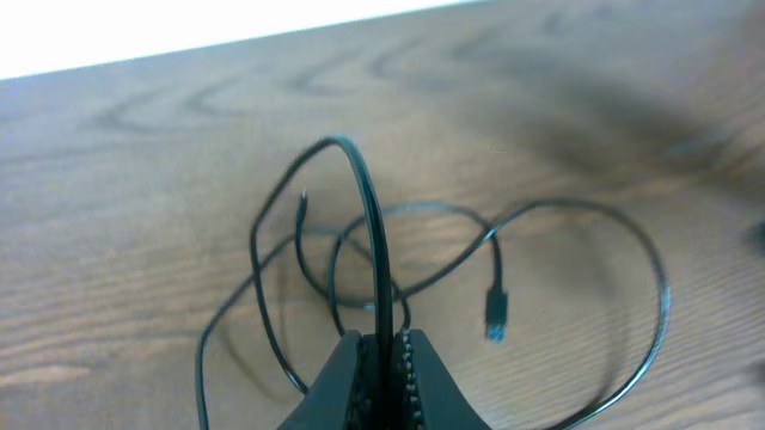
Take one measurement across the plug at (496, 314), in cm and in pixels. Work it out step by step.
Actual size: about 4.3 cm
Endpoints: (496, 288), (496, 343)
Size in pixels = 343 - 288 = 55 px
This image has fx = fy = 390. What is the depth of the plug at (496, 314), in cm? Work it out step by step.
Depth = focal length * actual size / size in pixels = 390 * 4.3 / 55 = 30.5 cm
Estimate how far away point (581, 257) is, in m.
0.339
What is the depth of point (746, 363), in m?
0.300
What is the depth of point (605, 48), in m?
0.487
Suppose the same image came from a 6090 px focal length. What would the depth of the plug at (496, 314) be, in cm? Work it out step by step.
Depth = focal length * actual size / size in pixels = 6090 * 4.3 / 55 = 476.1 cm
